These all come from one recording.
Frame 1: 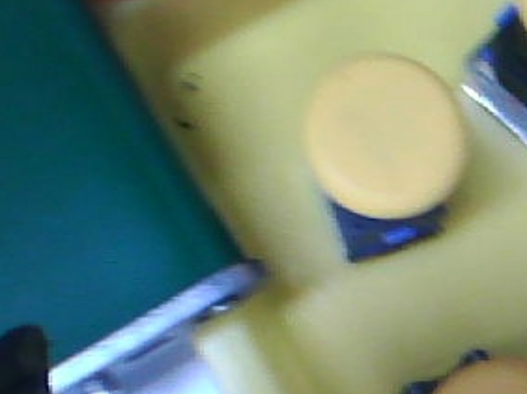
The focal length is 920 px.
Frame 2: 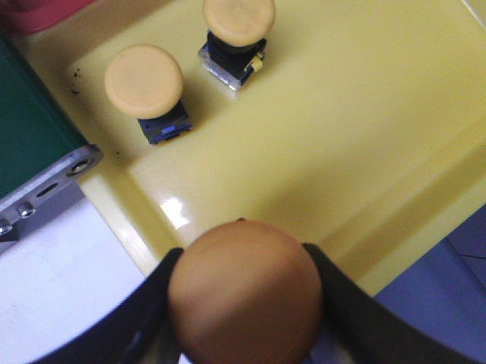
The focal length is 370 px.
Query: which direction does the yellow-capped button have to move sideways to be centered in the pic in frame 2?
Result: right
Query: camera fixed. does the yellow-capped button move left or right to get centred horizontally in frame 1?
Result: left
